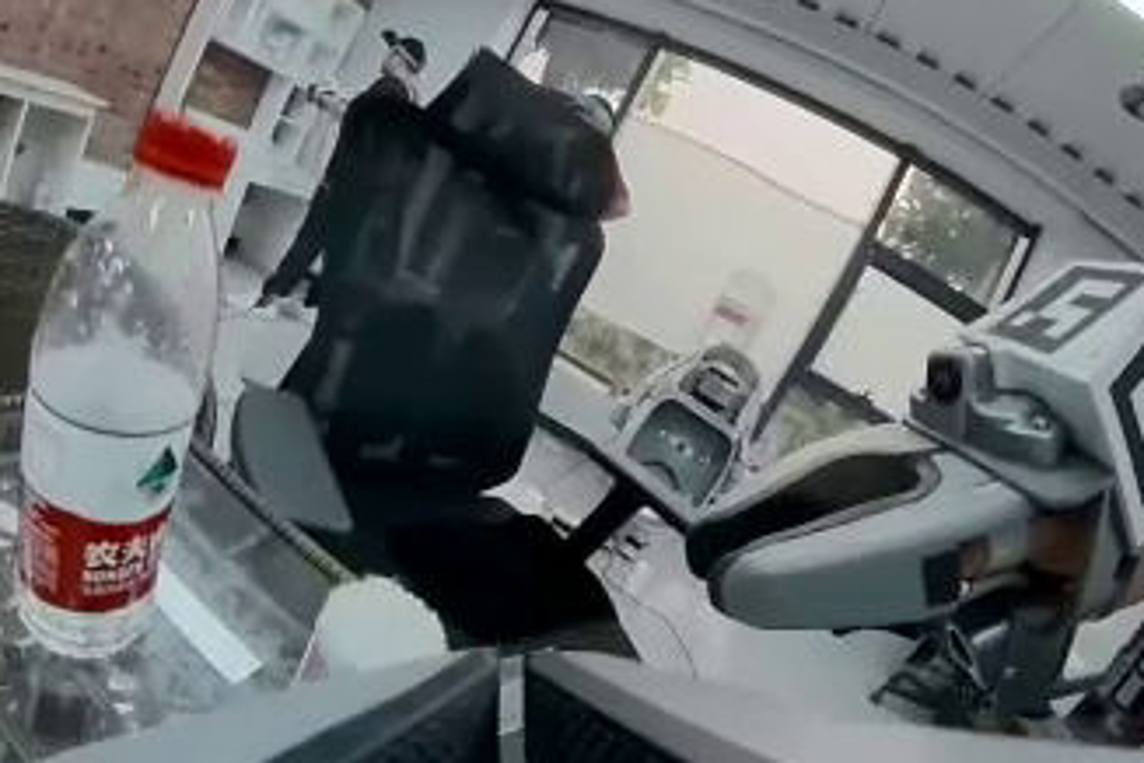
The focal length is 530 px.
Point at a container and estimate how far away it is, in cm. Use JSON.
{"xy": [376, 628], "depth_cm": 20.6}
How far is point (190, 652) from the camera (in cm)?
22.8
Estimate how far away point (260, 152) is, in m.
2.934
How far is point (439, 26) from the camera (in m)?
3.225
